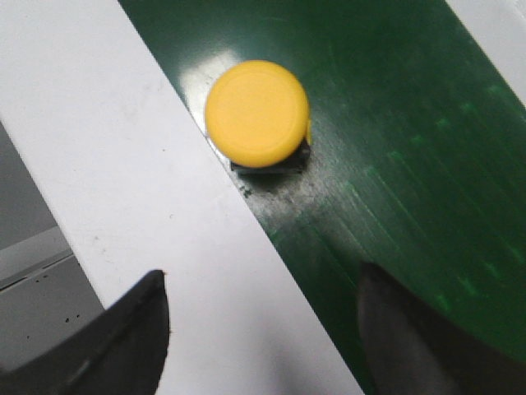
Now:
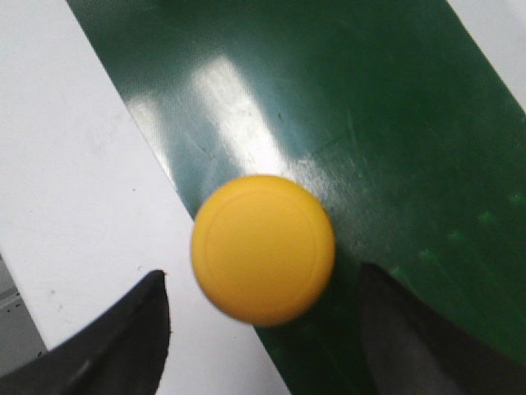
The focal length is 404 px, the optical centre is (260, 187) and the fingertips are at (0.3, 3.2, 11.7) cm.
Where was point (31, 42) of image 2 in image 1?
[71, 23]
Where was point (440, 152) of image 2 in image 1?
[404, 72]
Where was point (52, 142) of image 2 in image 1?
[91, 111]
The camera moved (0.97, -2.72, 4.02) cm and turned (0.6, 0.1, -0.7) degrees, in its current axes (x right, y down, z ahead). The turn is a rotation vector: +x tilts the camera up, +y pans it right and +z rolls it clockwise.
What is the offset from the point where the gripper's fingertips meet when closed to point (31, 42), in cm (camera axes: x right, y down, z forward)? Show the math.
In image 1: (71, 23)
Lens distortion: small
Without the rotation = (71, 23) rotated by (-0.6, -0.1, 0.7) degrees = (73, 25)
Parallax in x = 73 - 31 = 42 px
Pixels from centre = 73 - 260 = -187 px
Depth = (focal length * move right - pixels from centre * move ahead) / parallax = (404 * 0.97 - (-187) * 4.02) / 42 = (391.88 - (-751.74)) / 42 = 1143.62 / 42 = 27.2 cm
Right of the camera ~ -15.3 cm
Down from the camera ~ -9.7 cm
From the fingertips = (right, down, depth) - fingertips = (-15.3, -9.7, 27.2) - (0.3, 3.2, 11.7) = (-15.6, -12.9, 15.5) cm
Between the fingers? no
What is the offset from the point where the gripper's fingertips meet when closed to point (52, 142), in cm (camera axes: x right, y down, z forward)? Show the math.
In image 1: (91, 111)
Lens distortion: small
Without the rotation = (91, 111) rotated by (-0.6, -0.1, 0.7) degrees = (91, 113)
Parallax in x = 91 - 52 = 39 px
Pixels from centre = 91 - 260 = -169 px
Depth = (focal length * move right - pixels from centre * move ahead) / parallax = (404 * 0.97 - (-169) * 4.02) / 39 = (391.88 - (-679.38)) / 39 = 1071.26 / 39 = 27.5 cm
Right of the camera = (x - centre x) * depth / focal length = (52 - 260) * 27.5 / 404 = -14.2 cm
Down from the camera = (y - centre y) * depth / focal length = (142 - 187) * 27.5 / 404 = -3.1 cm
From the fingertips = (right, down, depth) - fingertips = (-14.2, -3.1, 27.5) - (0.3, 3.2, 11.7) = (-14.5, -6.3, 15.8) cm
Between the fingers? no
